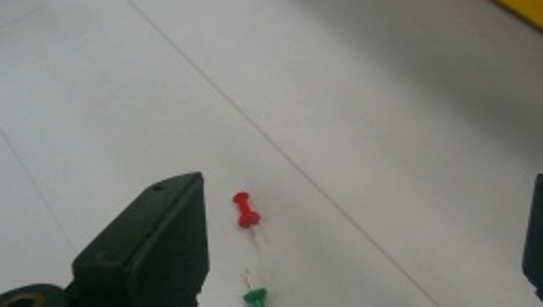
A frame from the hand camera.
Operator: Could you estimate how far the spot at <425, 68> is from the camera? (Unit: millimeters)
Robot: Looks like 222 millimeters.
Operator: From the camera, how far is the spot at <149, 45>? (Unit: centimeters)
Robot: Maybe 25.8 centimeters.
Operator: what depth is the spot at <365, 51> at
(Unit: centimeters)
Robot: I'd say 23.4 centimeters.
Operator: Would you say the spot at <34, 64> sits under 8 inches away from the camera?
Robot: no
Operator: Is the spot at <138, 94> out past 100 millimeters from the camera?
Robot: yes
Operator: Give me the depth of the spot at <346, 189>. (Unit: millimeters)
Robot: Approximately 193 millimeters.
